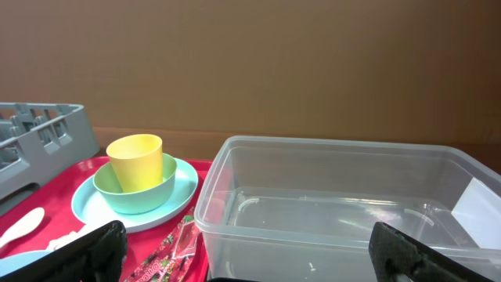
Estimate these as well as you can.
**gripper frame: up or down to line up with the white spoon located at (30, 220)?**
To aim directly at the white spoon located at (30, 220), the end effector must shift, in its own frame, down.

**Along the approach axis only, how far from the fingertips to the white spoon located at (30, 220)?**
The approach depth from the fingertips to the white spoon located at (30, 220) is about 19.1 centimeters.

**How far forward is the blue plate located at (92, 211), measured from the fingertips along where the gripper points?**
The gripper's remaining advance to be level with the blue plate located at (92, 211) is 21.3 centimeters.

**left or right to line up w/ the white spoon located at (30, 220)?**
To center on the white spoon located at (30, 220), the arm must translate left.

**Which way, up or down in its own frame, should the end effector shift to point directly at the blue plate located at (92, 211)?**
In gripper coordinates, pointing straight at the blue plate located at (92, 211) requires the gripper to move down.

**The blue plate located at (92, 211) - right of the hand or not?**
no

